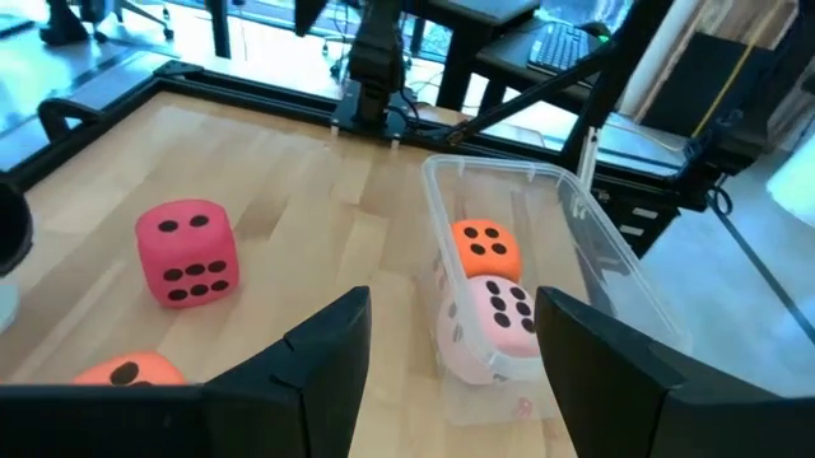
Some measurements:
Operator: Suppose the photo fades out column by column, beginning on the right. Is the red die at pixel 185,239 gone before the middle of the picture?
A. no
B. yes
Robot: A. no
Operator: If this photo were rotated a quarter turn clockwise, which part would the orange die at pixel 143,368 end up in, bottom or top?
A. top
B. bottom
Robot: A. top
